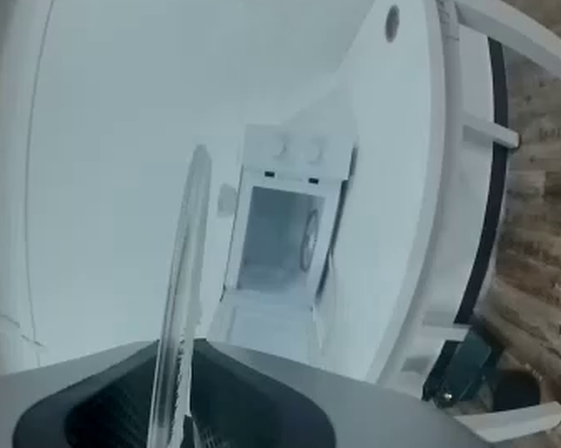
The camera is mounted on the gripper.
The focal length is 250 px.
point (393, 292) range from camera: 0.36 m
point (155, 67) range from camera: 0.80 m
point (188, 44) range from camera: 0.79 m
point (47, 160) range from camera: 0.82 m
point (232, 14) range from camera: 0.78 m
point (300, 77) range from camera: 0.83 m
